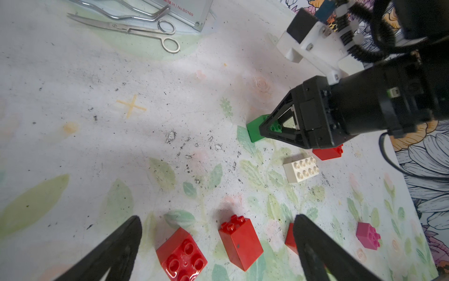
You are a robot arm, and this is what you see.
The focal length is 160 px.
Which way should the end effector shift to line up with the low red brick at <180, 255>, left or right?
left
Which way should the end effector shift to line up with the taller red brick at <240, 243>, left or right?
right
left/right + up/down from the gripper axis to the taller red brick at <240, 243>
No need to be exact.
2 centimetres to the right; 9 centimetres down
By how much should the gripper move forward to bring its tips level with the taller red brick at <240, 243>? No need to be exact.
around 5 centimetres
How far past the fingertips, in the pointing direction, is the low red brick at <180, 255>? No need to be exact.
around 2 centimetres
